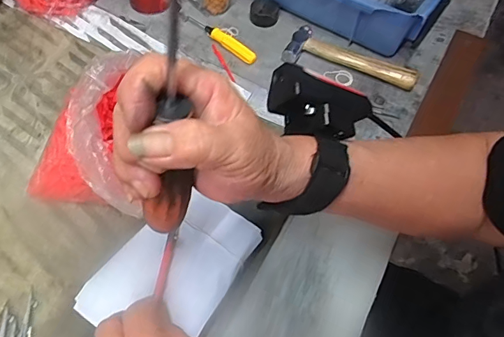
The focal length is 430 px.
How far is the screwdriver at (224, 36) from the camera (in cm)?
55.2
